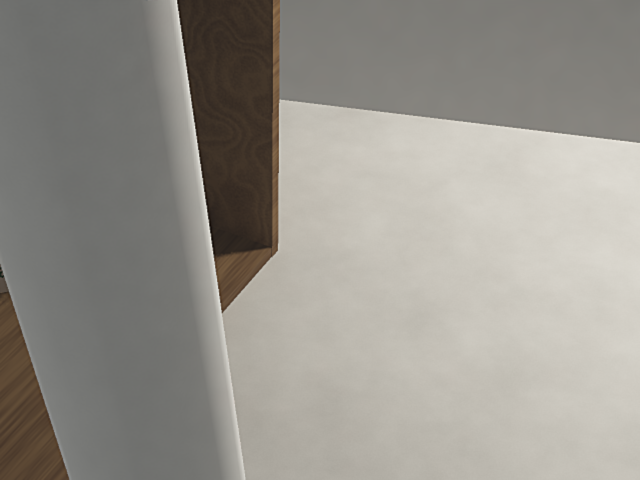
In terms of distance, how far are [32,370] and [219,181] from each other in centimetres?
20.4

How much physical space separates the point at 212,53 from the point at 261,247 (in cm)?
16.1

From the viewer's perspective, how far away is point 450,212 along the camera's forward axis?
44.35 inches

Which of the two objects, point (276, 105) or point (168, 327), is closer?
point (168, 327)

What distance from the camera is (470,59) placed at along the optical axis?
2.658m

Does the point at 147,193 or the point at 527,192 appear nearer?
the point at 147,193

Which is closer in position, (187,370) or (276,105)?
(187,370)

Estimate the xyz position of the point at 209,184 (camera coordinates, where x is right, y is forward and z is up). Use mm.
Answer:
(-83, 1065, 42)

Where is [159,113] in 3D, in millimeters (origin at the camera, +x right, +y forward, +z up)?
(-34, 300, 27)

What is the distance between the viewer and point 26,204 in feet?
1.005

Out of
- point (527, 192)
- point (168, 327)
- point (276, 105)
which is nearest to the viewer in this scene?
point (168, 327)

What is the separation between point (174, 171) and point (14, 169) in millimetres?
36

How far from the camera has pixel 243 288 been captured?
3.433 ft

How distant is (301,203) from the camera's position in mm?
1131

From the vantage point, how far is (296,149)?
1190 mm

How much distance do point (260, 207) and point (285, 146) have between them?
0.151 metres

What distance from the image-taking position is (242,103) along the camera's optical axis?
3.295ft

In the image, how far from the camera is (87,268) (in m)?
0.320

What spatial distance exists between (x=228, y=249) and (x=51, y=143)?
77.9 centimetres

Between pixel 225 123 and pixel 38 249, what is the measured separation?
2.330ft

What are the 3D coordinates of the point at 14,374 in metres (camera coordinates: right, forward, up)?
(-0.206, 0.957, -0.091)

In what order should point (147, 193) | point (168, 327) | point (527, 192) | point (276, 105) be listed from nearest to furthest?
point (147, 193) < point (168, 327) < point (276, 105) < point (527, 192)

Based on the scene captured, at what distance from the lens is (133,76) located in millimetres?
287
